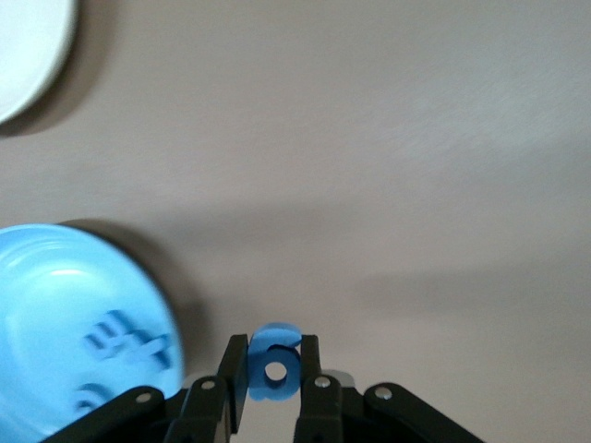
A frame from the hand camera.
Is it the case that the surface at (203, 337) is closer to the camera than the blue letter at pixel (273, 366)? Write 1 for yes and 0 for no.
0
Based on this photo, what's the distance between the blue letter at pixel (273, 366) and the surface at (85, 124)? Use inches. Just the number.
8.7
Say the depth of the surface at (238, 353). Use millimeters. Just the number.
140
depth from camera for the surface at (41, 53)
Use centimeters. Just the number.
24.6
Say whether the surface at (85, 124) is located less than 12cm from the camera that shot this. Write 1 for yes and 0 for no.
0
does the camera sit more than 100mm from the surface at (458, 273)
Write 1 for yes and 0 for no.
1
